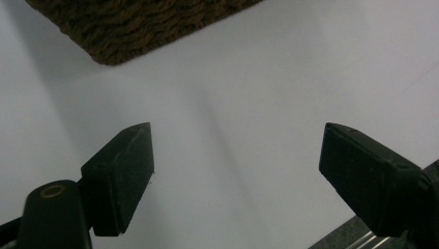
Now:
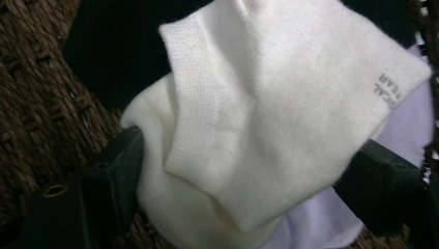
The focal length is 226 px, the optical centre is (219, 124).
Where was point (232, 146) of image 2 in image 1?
out of view
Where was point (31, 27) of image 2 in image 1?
out of view
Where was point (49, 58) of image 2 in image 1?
out of view
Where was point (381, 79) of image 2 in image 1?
out of view
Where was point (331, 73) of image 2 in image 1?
out of view
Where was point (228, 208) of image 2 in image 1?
out of view
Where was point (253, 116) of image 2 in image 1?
out of view
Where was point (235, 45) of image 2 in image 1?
out of view
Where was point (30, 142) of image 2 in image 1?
out of view
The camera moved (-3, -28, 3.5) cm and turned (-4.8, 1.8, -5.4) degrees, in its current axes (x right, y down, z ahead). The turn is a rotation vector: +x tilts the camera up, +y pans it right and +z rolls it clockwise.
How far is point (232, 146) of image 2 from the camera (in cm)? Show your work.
In image 1: out of view, so can't triangulate
Depth ≈ 8.1 cm
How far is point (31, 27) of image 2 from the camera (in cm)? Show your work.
In image 1: out of view, so can't triangulate
Depth ≈ 10.4 cm
